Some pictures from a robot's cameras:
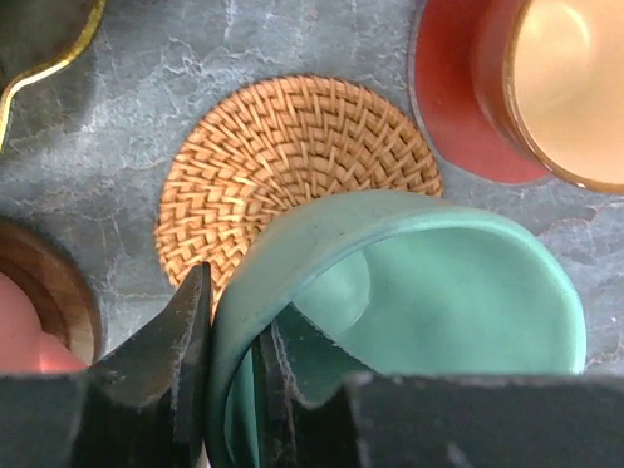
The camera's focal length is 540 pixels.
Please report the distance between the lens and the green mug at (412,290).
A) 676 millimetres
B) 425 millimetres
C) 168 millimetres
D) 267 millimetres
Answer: C)
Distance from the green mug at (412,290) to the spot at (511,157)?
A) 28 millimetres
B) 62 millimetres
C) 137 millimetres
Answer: B)
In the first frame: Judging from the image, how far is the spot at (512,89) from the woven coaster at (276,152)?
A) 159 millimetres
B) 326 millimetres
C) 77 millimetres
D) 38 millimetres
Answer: C)
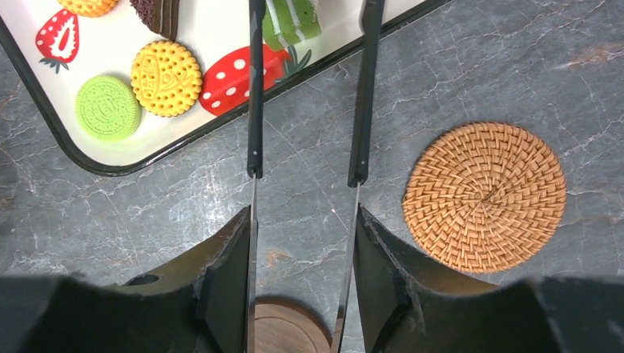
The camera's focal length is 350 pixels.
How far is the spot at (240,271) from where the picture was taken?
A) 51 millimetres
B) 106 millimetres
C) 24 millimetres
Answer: B)
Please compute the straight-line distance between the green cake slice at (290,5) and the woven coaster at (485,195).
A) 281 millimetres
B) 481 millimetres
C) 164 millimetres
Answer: C)
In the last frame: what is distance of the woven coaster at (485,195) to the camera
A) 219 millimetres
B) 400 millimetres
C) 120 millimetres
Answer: A)
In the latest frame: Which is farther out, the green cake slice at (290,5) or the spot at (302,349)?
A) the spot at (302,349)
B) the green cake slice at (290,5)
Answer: A)
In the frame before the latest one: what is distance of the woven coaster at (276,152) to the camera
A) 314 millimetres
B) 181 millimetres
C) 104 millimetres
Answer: B)
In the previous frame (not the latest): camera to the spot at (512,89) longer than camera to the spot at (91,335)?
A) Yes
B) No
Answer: B)
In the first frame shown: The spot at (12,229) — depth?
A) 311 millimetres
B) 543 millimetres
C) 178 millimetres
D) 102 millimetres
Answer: C)
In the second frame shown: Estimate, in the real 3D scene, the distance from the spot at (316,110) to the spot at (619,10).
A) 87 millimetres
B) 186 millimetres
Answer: B)
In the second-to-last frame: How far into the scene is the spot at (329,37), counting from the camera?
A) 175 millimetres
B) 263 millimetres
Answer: A)
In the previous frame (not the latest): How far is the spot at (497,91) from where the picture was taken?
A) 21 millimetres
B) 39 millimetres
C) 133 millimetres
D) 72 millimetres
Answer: C)
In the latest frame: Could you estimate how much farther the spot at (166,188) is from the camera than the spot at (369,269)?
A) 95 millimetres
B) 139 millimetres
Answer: B)
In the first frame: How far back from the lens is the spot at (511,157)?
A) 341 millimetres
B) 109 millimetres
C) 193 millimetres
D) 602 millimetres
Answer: C)
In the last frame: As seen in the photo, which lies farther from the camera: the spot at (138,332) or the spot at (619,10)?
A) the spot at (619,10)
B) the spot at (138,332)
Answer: A)
